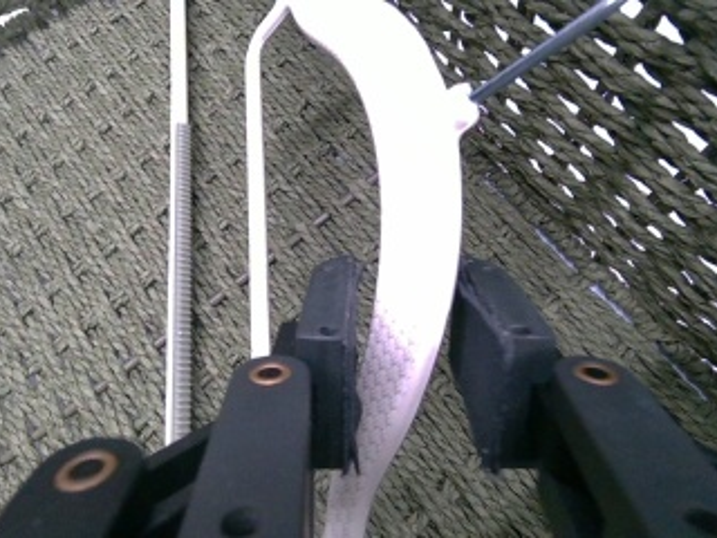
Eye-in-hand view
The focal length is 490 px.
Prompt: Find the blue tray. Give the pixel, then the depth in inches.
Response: I don't see a blue tray.

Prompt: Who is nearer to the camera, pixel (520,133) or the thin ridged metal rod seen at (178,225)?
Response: pixel (520,133)

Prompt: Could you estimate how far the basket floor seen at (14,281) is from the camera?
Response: around 7.6 inches

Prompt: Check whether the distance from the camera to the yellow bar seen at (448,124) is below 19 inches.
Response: I can't spot any yellow bar.

